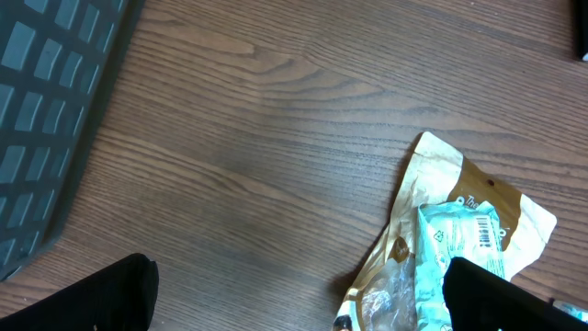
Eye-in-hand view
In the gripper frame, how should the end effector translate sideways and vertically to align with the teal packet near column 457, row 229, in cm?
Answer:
right: 13.1 / down: 7.8
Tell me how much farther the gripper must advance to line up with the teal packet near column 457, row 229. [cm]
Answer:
12.1
